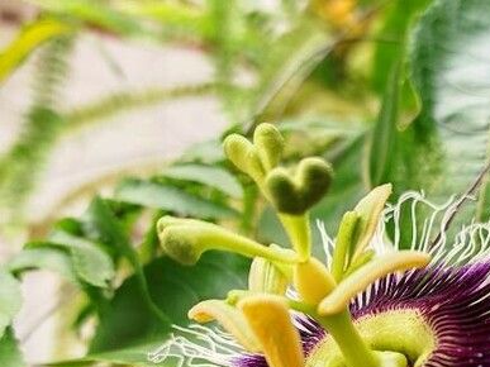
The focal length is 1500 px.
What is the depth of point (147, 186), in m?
0.197
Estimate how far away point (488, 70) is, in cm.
18.5
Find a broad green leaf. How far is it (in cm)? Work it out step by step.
Position in the image: (172, 298)
Endpoints: (89, 351), (238, 257)
Size in pixels = sqrt((238 - 89)^2 + (351 - 257)^2) = 176 px
Actual size: about 2.2 cm
Distance from the camera = focal length * actual size / size in pixels = 1500 * 2.2 / 176 = 18.8 cm
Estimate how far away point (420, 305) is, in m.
0.169
